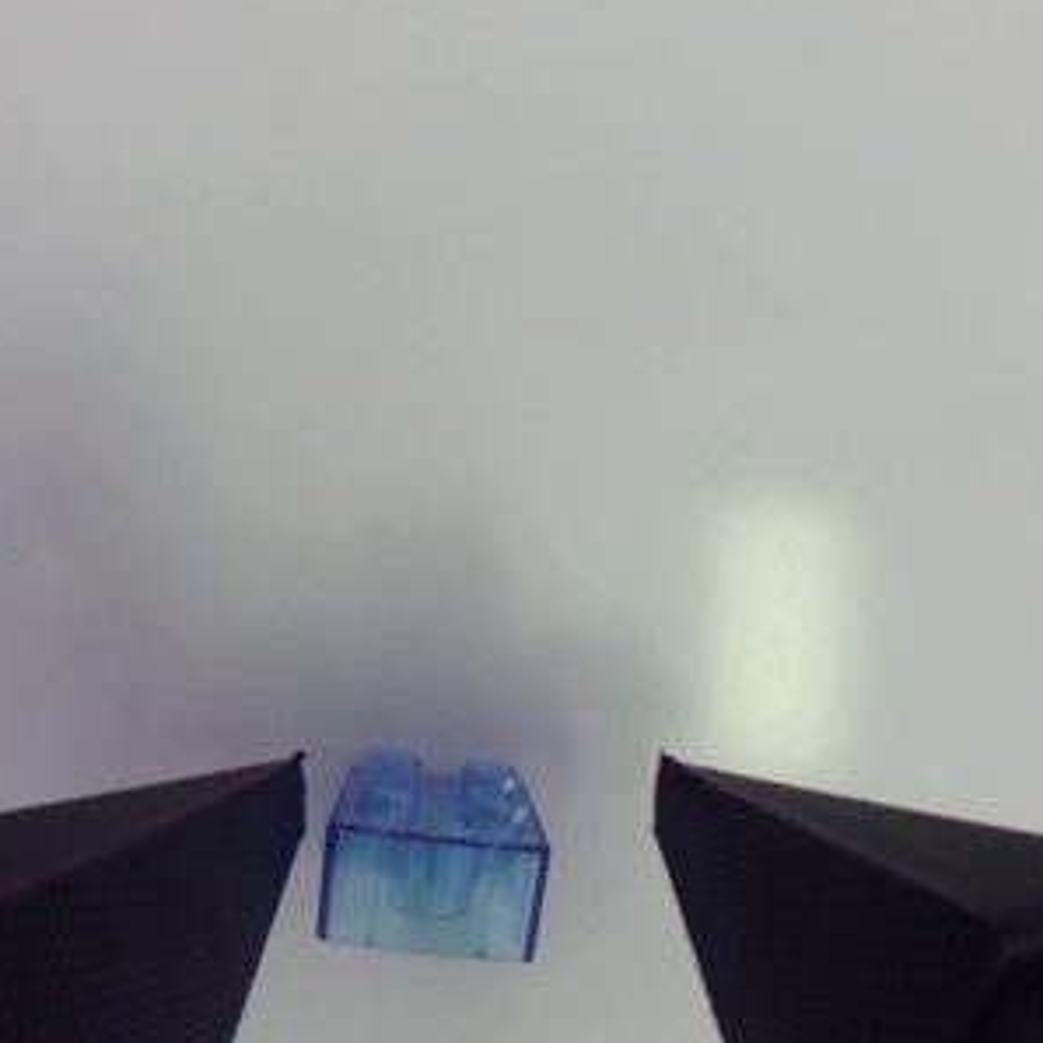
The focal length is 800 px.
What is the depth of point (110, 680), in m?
0.131
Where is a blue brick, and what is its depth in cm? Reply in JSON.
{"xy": [435, 855], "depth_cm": 10.0}
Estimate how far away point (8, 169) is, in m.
0.126
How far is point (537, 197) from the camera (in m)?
0.133
